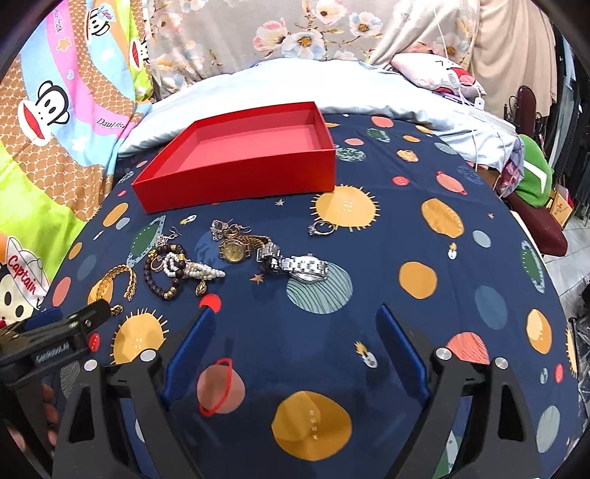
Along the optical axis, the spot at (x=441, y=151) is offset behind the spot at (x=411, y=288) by 15.9 centimeters.
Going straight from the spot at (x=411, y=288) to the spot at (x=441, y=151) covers 30.8 centimeters.
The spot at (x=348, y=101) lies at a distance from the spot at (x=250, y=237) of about 41.6 centimeters.
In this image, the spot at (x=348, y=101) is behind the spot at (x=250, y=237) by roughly 22.1 centimeters.
